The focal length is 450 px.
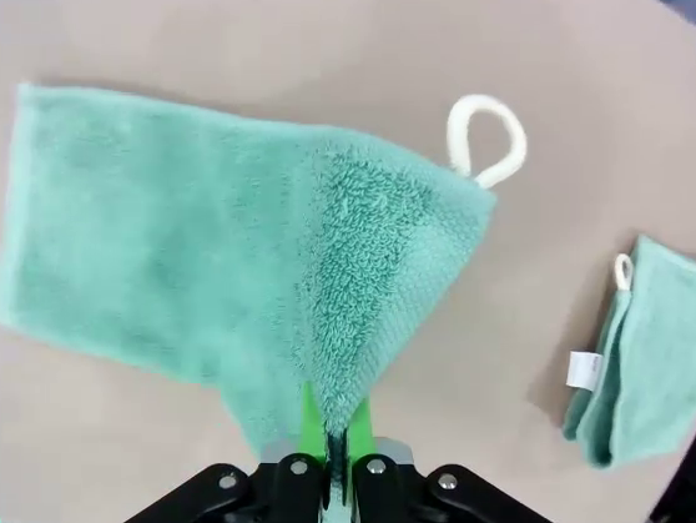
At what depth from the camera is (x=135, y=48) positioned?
0.233m

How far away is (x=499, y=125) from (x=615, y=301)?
15.8 centimetres

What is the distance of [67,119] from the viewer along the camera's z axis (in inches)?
9.35

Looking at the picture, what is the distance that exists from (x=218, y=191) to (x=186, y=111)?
0.052m

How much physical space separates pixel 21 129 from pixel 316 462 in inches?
11.14

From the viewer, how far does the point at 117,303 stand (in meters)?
0.274

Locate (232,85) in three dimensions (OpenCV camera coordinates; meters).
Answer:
(-0.068, -0.104, 0.248)

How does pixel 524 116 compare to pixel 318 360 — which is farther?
pixel 524 116

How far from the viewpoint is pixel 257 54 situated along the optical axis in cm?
24.4

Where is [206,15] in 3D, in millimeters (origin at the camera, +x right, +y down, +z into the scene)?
(-84, -147, 234)

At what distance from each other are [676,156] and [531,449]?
0.917 feet

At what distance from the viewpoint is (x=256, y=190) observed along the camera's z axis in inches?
10.12

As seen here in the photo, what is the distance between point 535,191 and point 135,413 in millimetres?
328

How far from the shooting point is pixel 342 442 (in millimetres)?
118

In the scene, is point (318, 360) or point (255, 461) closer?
point (318, 360)

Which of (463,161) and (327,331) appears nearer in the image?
(327,331)

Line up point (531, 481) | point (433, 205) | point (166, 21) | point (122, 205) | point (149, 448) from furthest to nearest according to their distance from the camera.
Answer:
point (531, 481)
point (149, 448)
point (122, 205)
point (166, 21)
point (433, 205)

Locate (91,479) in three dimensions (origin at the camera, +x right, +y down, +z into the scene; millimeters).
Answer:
(-220, 186, 312)

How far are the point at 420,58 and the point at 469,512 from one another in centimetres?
24.8

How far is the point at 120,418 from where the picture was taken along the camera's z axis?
0.299m

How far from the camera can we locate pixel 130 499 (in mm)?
322

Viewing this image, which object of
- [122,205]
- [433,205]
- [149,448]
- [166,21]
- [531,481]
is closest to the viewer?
[433,205]

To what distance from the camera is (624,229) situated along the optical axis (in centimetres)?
30.5
